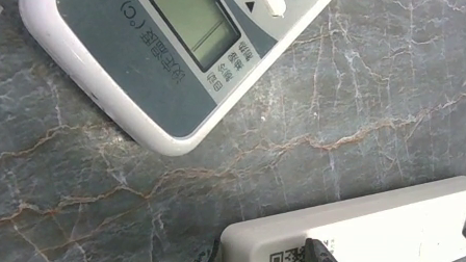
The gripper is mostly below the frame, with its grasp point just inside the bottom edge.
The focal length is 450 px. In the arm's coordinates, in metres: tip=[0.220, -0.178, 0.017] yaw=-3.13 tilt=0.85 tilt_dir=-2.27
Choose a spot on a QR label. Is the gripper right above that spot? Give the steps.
QR label: pixel (288, 260)
Where the gripper would land: (263, 250)
Gap right in the picture: about 0.004 m
Gap up in the picture: about -0.002 m
Picture right, in the arm's axes = (cos(yaw), sin(yaw)) = (cos(-3.13), sin(-3.13)) = (-1.000, -0.012)
Picture up, in the arm's axes = (-sin(yaw), cos(yaw)) = (0.012, -1.000)
Move = gap right * picture right + gap up * picture up = 0.004 * (-1.000, -0.012) + (-0.002) * (0.012, -1.000) = (-0.004, 0.002) m
Goal = tip + move = (0.220, -0.178) + (-0.004, 0.002) = (0.216, -0.176) m
Length of the move = sqrt((-0.004)^2 + 0.002^2) = 0.004 m
Lined up (within 0.02 m)? 0.004 < 0.02, so yes
